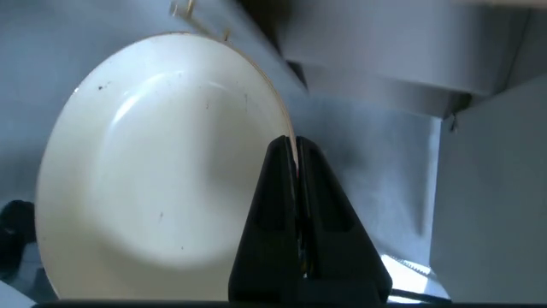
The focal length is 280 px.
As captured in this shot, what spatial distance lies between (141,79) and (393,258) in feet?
3.08

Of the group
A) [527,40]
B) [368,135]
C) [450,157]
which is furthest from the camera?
[368,135]

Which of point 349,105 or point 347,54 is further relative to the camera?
point 349,105

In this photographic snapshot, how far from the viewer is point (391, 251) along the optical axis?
90.3cm

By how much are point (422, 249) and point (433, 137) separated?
1.142 ft

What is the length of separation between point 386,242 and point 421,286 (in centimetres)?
15.4

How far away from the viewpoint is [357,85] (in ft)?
2.59

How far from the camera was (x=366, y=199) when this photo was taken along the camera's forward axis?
91.5cm

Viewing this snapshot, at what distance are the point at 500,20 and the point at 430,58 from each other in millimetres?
115

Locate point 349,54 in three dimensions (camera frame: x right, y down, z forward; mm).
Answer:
(151, -193, 548)

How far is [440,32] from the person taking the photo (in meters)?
0.50

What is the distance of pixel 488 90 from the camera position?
47.4cm

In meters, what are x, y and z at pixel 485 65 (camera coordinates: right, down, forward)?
(0.362, -0.149, 0.475)

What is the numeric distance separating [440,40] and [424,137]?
413 millimetres

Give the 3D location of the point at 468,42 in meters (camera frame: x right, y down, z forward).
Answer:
(0.339, -0.191, 0.483)

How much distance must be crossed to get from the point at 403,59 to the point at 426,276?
0.67 m

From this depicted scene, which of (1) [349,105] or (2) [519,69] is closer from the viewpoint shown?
(2) [519,69]

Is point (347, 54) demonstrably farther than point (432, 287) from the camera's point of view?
No

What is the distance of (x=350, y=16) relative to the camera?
545 mm

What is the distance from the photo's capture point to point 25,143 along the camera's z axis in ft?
1.86

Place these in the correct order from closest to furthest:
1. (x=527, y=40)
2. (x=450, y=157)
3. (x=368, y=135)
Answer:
(x=527, y=40), (x=450, y=157), (x=368, y=135)

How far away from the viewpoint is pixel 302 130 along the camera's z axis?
959mm

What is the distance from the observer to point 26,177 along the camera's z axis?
58.9 centimetres
